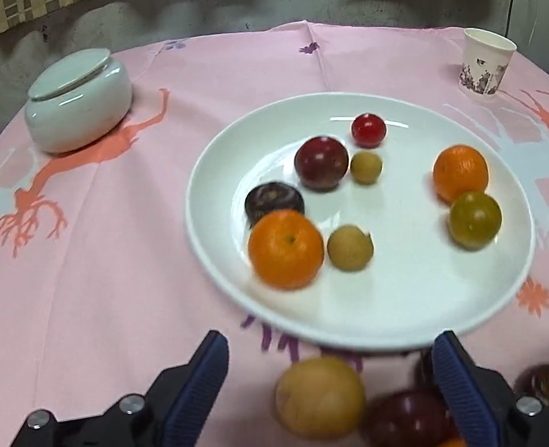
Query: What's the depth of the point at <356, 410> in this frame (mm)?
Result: 149 mm.
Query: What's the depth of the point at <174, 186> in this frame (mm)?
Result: 289 mm.
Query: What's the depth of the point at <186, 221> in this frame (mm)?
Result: 221 mm.
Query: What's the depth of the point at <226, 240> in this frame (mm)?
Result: 238 mm.
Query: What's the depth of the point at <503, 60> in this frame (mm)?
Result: 328 mm.
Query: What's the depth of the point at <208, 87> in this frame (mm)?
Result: 397 mm.
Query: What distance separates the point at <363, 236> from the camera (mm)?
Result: 215 mm.
